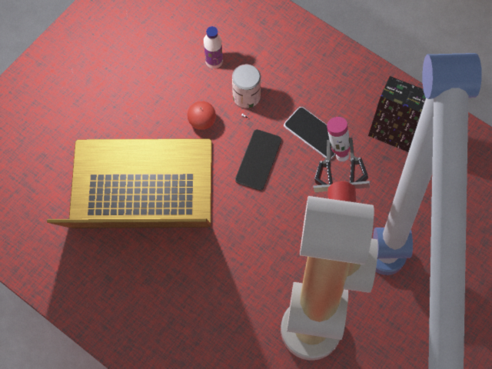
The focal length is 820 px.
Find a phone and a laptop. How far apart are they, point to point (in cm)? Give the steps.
Phone: pixel (309, 130), depth ≈ 214.8 cm
Laptop: pixel (140, 184), depth ≈ 208.6 cm
Offset across the image ≈ 45.9 cm
Depth offset = 214.8 - 208.6 = 6.2 cm
Straight-line distance = √(offset across the image² + depth offset²) = √(45.9² + 6.2²) = 46.3 cm
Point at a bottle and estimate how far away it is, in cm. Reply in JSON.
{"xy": [213, 48], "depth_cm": 213.2}
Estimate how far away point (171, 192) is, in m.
2.08
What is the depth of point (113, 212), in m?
2.06
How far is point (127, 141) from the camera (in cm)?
213.3
